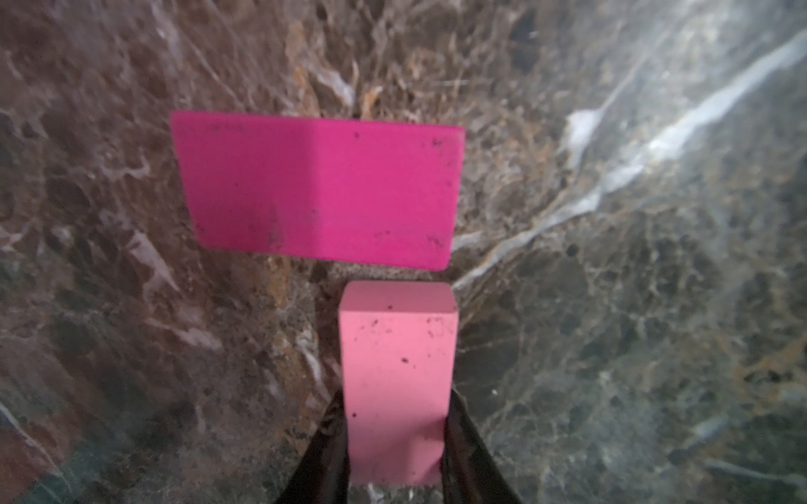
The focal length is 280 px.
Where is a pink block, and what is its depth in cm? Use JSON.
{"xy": [395, 371], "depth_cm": 7.4}
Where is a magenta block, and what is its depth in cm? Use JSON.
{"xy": [319, 191], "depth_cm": 6.0}
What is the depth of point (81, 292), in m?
0.099
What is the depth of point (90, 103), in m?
0.074
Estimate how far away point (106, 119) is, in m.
0.075
